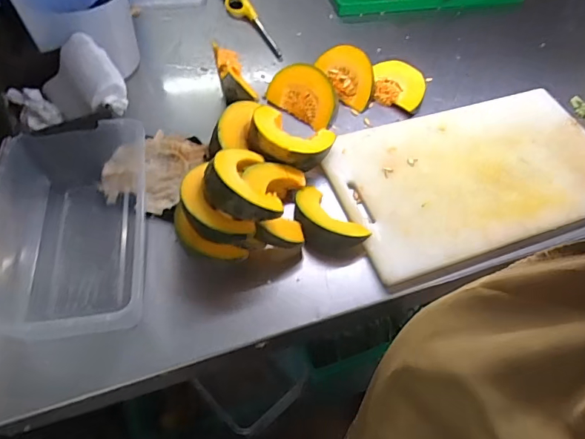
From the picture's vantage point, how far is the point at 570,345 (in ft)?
0.63

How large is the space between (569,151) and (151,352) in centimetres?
67.5

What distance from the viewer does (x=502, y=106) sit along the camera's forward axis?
28.54 inches

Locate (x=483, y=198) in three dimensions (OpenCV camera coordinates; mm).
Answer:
(279, -31, 620)

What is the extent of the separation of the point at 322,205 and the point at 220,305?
0.19 m

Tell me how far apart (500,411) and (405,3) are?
934mm

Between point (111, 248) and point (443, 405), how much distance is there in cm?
44.1

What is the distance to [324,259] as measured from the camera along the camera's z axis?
1.823 feet

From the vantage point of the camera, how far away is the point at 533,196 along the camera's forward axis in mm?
619

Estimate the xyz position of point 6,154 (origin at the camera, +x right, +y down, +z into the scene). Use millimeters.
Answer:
(-330, -75, 536)

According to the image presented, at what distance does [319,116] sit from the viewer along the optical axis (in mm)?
693

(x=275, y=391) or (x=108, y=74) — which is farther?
(x=275, y=391)

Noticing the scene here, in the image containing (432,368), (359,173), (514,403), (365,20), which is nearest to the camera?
(514,403)

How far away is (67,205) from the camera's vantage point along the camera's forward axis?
1.927ft

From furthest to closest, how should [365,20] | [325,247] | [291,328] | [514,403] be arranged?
[365,20]
[325,247]
[291,328]
[514,403]

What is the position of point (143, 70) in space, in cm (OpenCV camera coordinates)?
(-26.2, -26.3, 80.0)

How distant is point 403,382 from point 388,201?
1.223 feet

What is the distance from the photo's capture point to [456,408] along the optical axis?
230mm

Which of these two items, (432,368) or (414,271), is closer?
(432,368)

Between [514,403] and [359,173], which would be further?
[359,173]

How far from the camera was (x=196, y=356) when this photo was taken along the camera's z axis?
487 mm

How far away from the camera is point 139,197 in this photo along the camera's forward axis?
1.976 feet

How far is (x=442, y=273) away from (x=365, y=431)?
1.055 feet
